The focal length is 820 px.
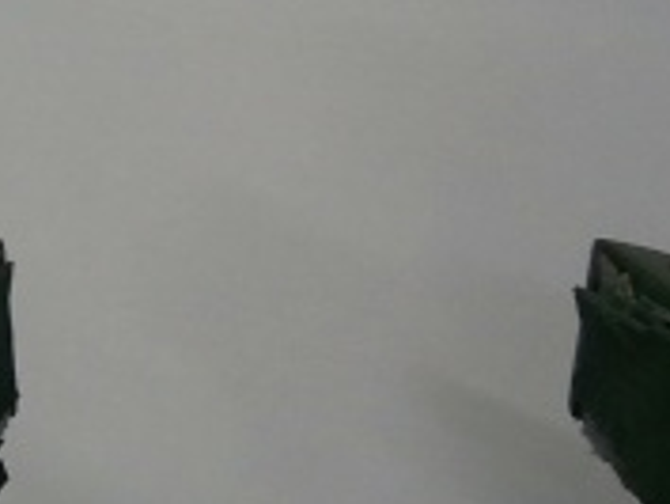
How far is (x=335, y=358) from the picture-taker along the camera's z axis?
6.24 inches

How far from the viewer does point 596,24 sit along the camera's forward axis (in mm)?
172

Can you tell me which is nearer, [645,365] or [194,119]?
[645,365]

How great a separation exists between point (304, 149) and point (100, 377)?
6.7 cm

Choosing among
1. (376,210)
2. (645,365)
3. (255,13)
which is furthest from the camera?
(255,13)

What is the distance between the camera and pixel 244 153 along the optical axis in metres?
0.186

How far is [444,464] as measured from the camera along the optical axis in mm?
144

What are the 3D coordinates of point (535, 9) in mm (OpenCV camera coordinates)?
(41, -51, 178)

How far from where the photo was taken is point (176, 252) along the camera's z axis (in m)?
0.180

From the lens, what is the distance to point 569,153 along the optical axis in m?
0.161

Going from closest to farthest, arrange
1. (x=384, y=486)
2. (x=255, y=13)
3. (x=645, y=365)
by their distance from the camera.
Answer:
(x=645, y=365)
(x=384, y=486)
(x=255, y=13)

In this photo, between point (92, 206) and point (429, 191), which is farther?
point (92, 206)

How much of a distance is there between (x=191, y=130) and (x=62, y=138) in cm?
3.8

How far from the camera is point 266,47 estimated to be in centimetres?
19.8

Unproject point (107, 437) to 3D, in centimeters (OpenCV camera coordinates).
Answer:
(-4.7, 3.8, 16.6)

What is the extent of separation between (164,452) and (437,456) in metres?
0.054

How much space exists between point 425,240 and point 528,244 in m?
0.019

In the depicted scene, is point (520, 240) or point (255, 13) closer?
point (520, 240)

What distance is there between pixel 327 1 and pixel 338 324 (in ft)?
0.270

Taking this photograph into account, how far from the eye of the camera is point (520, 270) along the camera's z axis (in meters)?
0.155

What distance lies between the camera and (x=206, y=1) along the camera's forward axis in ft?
0.692

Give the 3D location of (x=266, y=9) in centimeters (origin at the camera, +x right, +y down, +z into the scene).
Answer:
(-1.7, -6.0, 20.3)

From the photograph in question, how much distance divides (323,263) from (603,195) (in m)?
0.053
